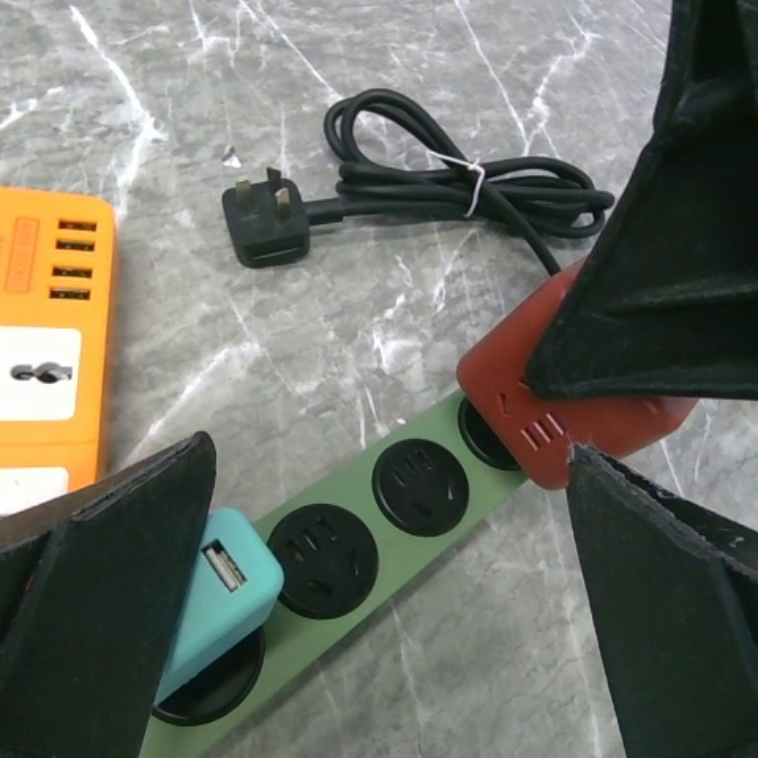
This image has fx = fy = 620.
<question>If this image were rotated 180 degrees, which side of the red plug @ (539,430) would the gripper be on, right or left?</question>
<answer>Right</answer>
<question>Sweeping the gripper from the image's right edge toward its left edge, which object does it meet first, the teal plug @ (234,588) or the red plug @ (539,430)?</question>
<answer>The red plug</answer>
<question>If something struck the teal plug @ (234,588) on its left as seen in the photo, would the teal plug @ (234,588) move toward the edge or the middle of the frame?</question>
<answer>The middle</answer>
